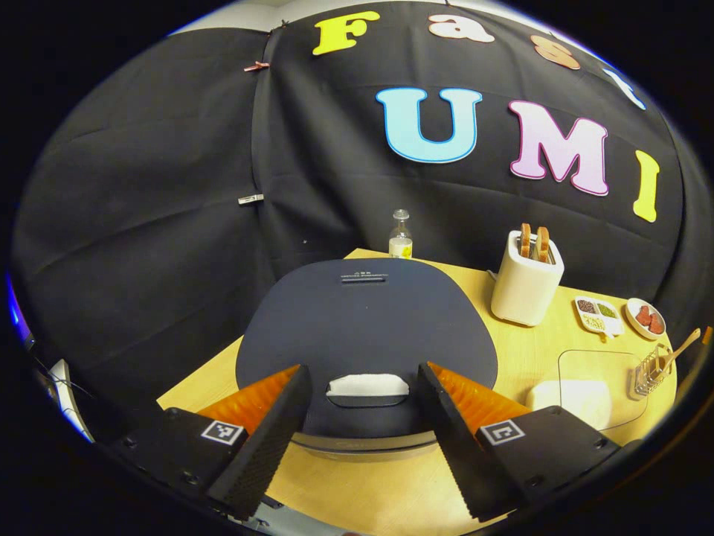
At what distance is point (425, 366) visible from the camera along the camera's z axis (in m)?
0.136

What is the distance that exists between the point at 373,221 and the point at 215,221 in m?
0.577

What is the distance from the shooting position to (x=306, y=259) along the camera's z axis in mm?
993

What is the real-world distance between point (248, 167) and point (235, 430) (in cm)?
99.5

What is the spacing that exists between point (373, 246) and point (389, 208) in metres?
0.163

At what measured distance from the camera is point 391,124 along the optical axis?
2.113 feet

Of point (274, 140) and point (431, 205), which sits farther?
point (274, 140)

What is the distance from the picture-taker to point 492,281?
0.602 meters

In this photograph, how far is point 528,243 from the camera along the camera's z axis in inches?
15.64

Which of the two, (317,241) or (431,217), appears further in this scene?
(317,241)

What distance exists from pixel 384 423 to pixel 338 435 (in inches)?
1.16

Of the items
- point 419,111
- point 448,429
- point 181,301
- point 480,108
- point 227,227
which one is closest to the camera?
point 448,429

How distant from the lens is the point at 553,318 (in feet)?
1.372

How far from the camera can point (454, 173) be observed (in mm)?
629

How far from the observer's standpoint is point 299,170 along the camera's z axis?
0.835 m

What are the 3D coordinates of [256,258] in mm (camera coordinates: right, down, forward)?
(-428, -46, 953)

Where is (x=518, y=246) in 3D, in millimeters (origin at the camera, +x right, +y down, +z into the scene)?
(348, -54, 429)

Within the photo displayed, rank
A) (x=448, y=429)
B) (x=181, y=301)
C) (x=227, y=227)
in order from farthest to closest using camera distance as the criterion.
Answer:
1. (x=227, y=227)
2. (x=181, y=301)
3. (x=448, y=429)

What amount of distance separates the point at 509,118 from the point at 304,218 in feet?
2.765

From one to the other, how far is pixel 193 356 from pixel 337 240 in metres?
0.781

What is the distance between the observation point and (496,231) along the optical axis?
632 mm

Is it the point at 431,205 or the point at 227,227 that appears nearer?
the point at 431,205

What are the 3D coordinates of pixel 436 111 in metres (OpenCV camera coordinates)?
(0.242, -0.560, 0.559)
